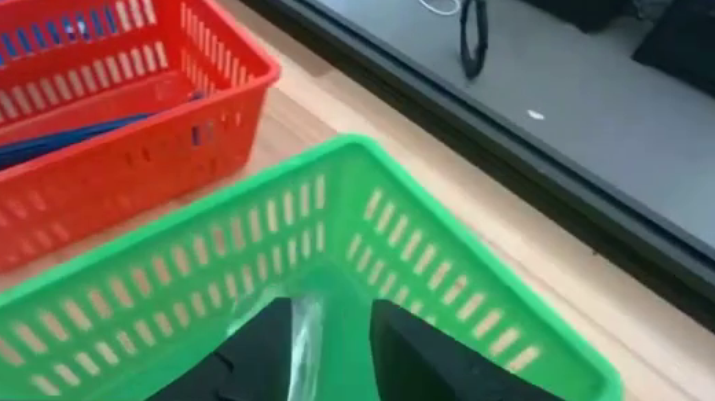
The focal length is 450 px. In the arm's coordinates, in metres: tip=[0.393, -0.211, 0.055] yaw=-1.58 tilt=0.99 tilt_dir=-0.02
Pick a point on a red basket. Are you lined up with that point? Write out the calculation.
Red basket: at (40, 63)
Where the gripper would land if it went straight down: (323, 395)
Offset right in the image ≈ -0.139 m
Offset up in the image ≈ 0.151 m
Image right, in the arm's axes = (cos(yaw), sin(yaw)) = (cos(-1.58), sin(-1.58)) = (-0.009, -1.000)
Image up, in the arm's axes = (-sin(yaw), cos(yaw)) = (1.000, -0.009)
Move = offset right · image right + offset up · image up = -0.139 · (-0.009, -1.000) + 0.151 · (1.000, -0.009) = (0.152, 0.138) m
Goal = tip + move = (0.393, -0.211) + (0.152, 0.138) = (0.545, -0.073) m
Length of the move = √(0.152² + 0.138²) = 0.205 m
Lined up (within 0.02 m)? 0.205 ≥ 0.02, so no
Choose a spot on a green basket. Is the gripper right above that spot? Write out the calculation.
Green basket: at (326, 230)
Where the gripper would land if it went straight down: (323, 395)
Offset right in the image ≈ 0.001 m
Offset up in the image ≈ 0.062 m
Image right, in the arm's axes = (cos(yaw), sin(yaw)) = (cos(-1.58), sin(-1.58)) = (-0.009, -1.000)
Image up, in the arm's axes = (-sin(yaw), cos(yaw)) = (1.000, -0.009)
Move = offset right · image right + offset up · image up = 0.001 · (-0.009, -1.000) + 0.062 · (1.000, -0.009) = (0.062, -0.002) m
Goal = tip + move = (0.393, -0.211) + (0.062, -0.002) = (0.455, -0.213) m
Length of the move = √(0.062² + (-0.002)²) = 0.062 m
Lined up (within 0.02 m)? 0.062 ≥ 0.02, so no
